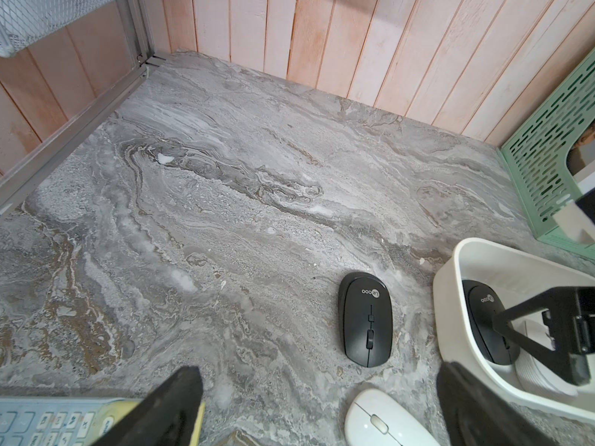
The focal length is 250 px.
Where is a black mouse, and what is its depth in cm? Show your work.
Pixel: (364, 298)
Opposite edges: (339, 320), (392, 317)
Size in pixels = sqrt((392 - 339)^2 + (320 - 317)^2) = 53 px
Actual size: about 5.7 cm
Depth = focal length * actual size / size in pixels = 250 * 5.7 / 53 = 26.9 cm
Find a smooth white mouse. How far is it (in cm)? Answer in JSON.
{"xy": [381, 426], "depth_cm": 21.9}
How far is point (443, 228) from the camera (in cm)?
40.0
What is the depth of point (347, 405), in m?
0.240
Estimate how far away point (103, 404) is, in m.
0.187
